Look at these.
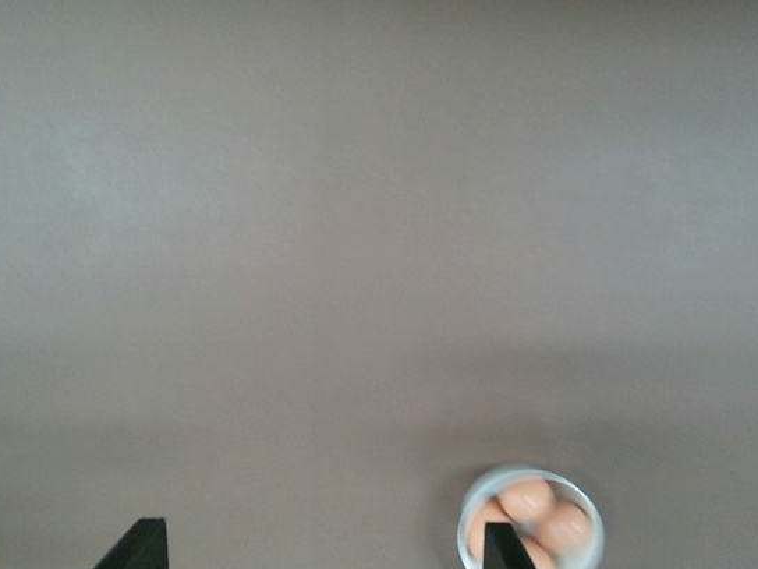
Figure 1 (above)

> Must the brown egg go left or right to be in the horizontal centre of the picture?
Left
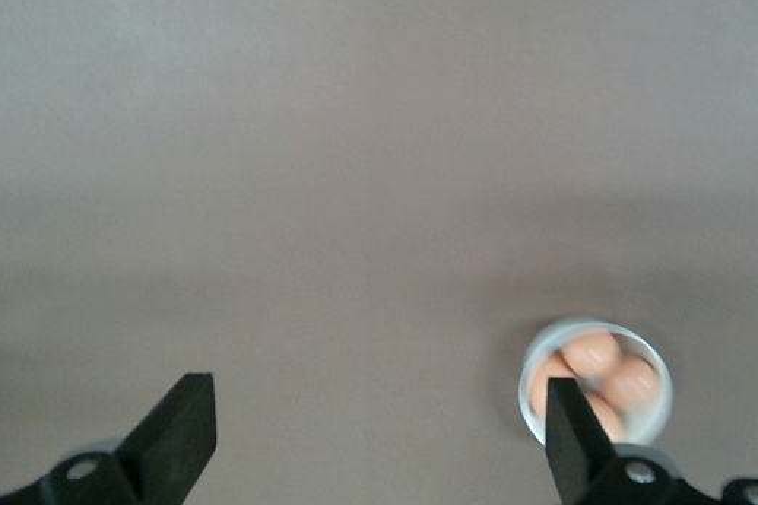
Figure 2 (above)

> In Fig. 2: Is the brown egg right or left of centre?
Right
